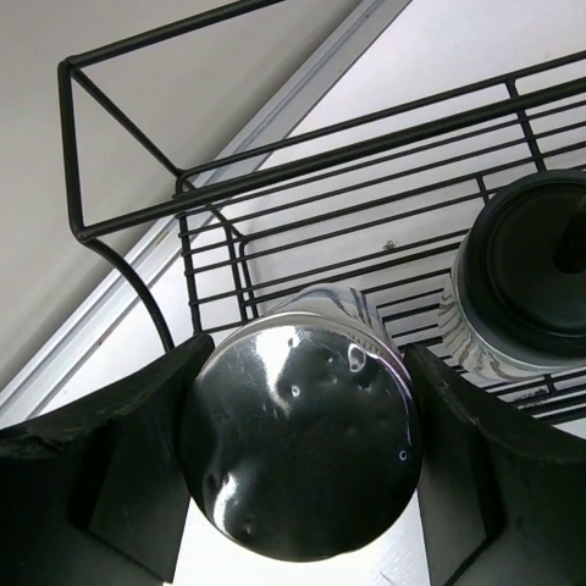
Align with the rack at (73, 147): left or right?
Left.
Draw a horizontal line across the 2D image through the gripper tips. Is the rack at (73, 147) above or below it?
Above.
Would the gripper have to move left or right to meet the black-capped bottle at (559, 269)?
Right.
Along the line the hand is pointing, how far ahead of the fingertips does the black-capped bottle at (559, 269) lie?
~0.017 m.
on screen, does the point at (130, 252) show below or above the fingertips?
Above.
